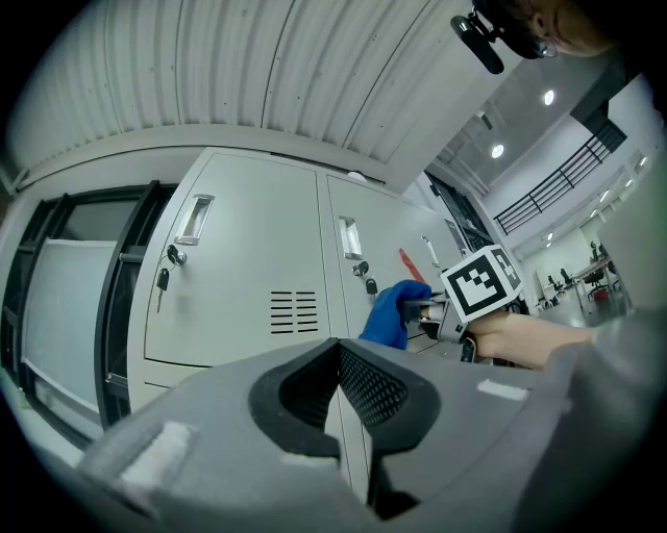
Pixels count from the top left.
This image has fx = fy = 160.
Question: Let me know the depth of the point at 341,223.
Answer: Approximately 12.9 inches.

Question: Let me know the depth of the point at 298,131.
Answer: Approximately 42.5 inches.

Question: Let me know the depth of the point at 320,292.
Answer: Approximately 9.6 inches.

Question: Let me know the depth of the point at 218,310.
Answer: Approximately 6.8 inches.

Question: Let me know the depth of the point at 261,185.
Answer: Approximately 11.1 inches.

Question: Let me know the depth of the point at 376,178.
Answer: Approximately 55.1 inches.

